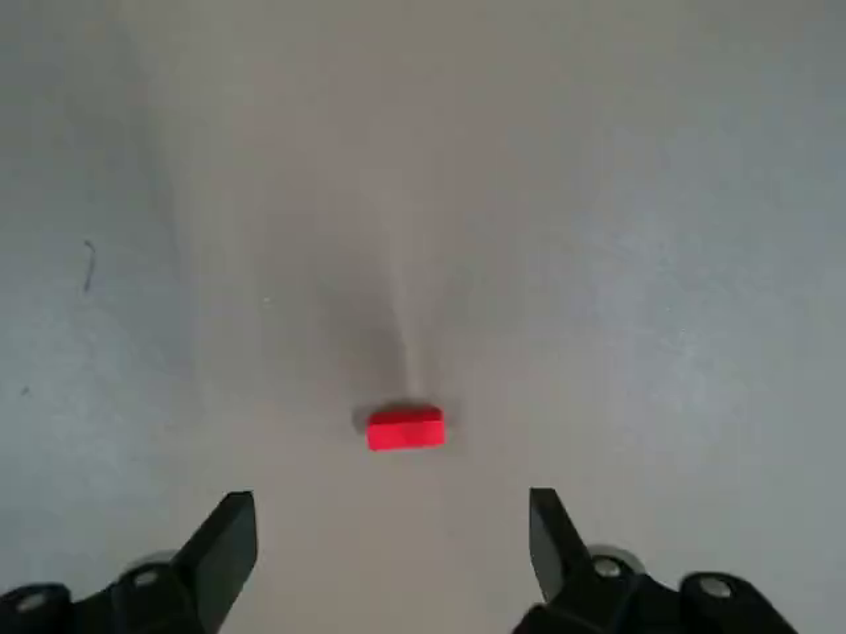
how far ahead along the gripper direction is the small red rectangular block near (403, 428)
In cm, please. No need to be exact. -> 5 cm
